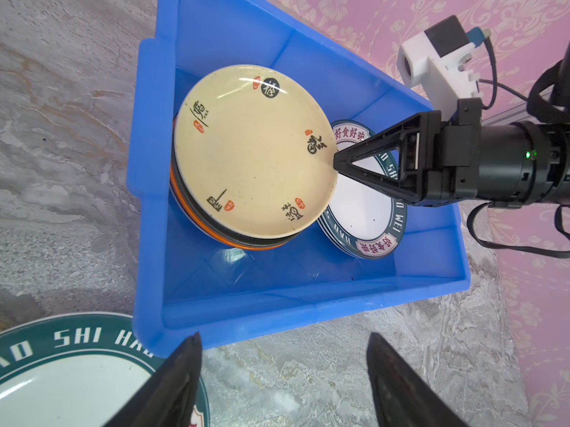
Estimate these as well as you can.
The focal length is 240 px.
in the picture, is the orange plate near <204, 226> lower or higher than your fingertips In the picture, the orange plate near <204, 226> appears higher than the fingertips.
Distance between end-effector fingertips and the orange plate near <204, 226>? That's about 121 millimeters.
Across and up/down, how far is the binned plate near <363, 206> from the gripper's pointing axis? You'd move 113 millimeters to the right and 59 millimeters down.
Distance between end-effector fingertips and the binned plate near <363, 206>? That's about 270 millimeters.
